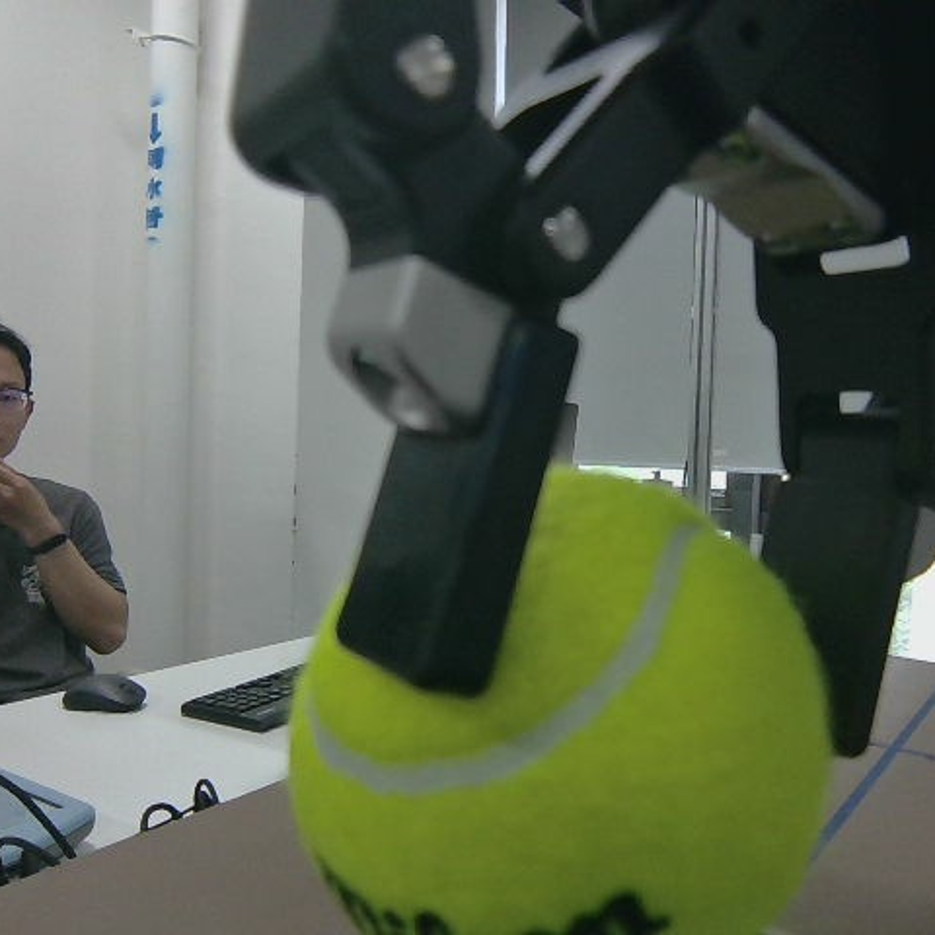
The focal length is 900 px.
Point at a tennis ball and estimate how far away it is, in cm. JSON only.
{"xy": [628, 787], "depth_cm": 8.2}
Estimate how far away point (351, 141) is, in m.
0.078
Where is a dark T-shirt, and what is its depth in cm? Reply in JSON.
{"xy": [12, 651], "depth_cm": 155.0}
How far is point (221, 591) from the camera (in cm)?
245.6
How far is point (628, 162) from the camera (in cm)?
9.1
